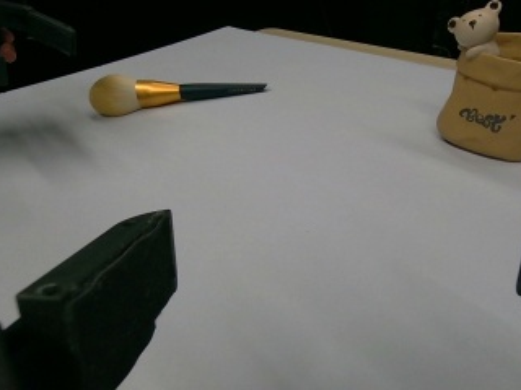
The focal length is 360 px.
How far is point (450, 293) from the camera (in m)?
0.185
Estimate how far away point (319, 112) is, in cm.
36.4
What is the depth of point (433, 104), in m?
0.356
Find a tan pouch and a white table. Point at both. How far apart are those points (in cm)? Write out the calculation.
Tan pouch: pixel (510, 91), depth: about 24.2 cm
White table: pixel (308, 213), depth: about 24.4 cm
Difference in the image plane: about 16.2 cm
Depth difference = 24.4 - 24.2 = 0.2 cm
Distance = sqrt(difference in the image plane^2 + depth difference^2) = sqrt(16.2^2 + 0.2^2) = 16.2 cm
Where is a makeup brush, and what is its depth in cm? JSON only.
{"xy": [161, 91], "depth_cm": 39.5}
